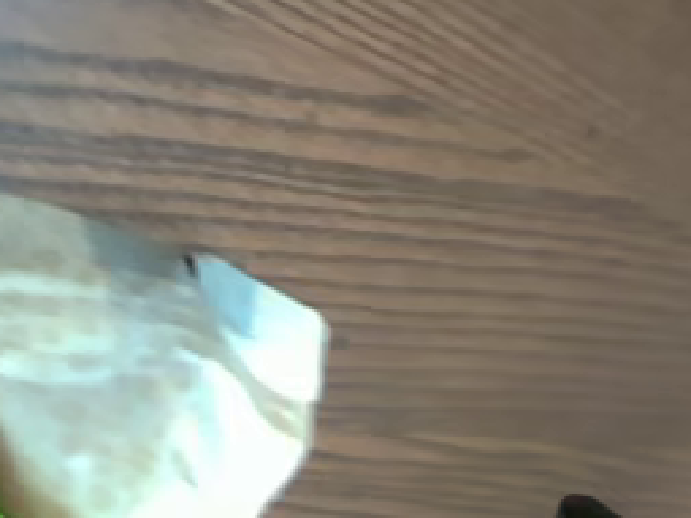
**Which is more close to camera, point (250,332) or point (537,348)? Reply in plain English.**
Point (250,332) is closer to the camera.

**I'd like the distance from the camera to point (440,88). Reply in plain English.**
About 31.0 centimeters from the camera.

**In three-dimensional space, how far apart are point (250,332) and point (147,508)? Reply in plain English.**
Close to 8.4 centimeters.

**Estimate how far from the lens point (115,427) is. Reply in plain English.**
The camera is 19.5 centimeters from point (115,427).

**From the camera's point of view, is point (361,318) or point (684,14) farther away? Reply in plain English.**
I think point (684,14).

**From where this photo was taken, how far away is point (147,508)? Reply in plain English.**
I'd say 19.5 centimeters.

